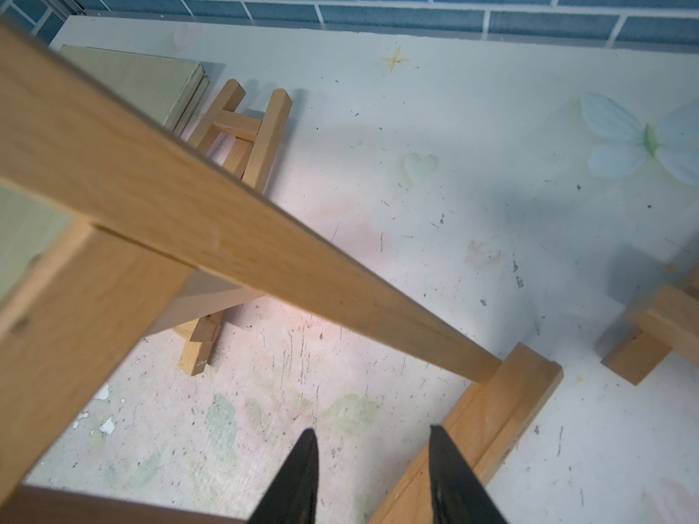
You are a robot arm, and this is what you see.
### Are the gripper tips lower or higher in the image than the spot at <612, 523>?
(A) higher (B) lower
A

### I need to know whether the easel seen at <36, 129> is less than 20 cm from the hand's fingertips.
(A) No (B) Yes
B

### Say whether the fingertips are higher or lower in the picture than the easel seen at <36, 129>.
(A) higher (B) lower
B

